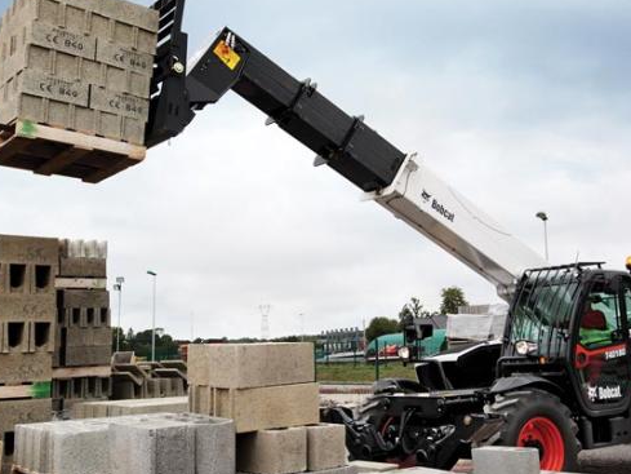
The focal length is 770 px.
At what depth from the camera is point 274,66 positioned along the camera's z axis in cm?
993

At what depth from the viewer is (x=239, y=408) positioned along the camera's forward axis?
654 centimetres

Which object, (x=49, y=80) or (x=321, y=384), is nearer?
(x=49, y=80)

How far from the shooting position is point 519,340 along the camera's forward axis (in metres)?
9.33

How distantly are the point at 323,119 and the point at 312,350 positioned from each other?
404cm

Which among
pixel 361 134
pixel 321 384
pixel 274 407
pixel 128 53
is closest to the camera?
pixel 274 407

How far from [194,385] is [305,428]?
116 centimetres

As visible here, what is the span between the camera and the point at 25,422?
9114mm

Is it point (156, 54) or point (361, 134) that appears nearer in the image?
point (156, 54)

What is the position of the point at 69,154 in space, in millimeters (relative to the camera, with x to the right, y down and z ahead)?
(-2447, -822, 7812)

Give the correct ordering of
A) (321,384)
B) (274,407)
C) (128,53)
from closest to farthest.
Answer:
(274,407) < (128,53) < (321,384)

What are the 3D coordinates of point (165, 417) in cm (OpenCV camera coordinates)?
(-132, 159, 690)

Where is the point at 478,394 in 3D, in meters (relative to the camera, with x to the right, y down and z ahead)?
(1.94, 1.87, 9.14)

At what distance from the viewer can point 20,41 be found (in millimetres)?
7665

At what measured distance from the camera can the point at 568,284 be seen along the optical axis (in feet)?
30.2

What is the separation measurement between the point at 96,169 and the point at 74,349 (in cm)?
317

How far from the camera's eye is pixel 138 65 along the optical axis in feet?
26.8

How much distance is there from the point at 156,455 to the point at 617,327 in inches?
241

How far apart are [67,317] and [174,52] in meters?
4.04

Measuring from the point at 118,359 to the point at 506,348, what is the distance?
977cm

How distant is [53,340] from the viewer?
9595mm

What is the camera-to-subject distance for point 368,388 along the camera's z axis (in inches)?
1059

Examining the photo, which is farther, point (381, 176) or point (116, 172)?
point (381, 176)
